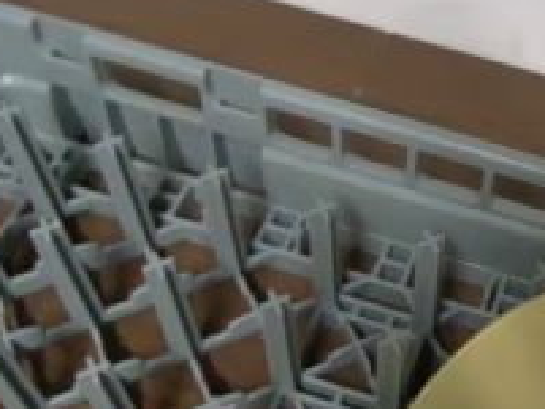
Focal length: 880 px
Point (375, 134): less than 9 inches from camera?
No.
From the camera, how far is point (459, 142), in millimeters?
421 millimeters.
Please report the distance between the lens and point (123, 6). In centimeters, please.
64.2 centimeters.
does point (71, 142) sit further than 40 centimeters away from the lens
Yes.
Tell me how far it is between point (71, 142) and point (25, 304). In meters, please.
0.101 meters.
